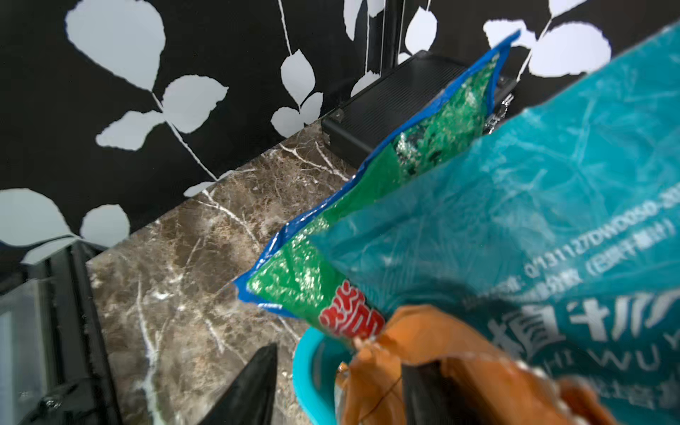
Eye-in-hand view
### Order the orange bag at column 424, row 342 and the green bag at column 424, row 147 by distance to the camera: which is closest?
The orange bag.

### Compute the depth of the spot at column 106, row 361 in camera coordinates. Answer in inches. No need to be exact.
Approximately 11 in.

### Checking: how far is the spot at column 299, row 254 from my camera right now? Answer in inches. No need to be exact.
Approximately 4 in.

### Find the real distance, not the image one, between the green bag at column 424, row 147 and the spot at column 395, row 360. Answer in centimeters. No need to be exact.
Approximately 9 cm.

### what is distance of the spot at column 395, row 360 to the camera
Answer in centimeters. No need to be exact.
Approximately 8 cm.

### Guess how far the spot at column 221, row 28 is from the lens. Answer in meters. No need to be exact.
Approximately 0.35 m.

